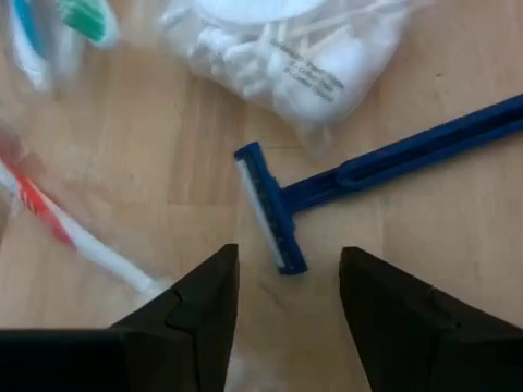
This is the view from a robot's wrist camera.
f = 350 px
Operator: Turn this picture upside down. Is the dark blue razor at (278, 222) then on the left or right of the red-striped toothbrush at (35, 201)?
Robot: left
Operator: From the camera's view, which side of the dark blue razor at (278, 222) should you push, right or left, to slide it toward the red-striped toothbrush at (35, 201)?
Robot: right
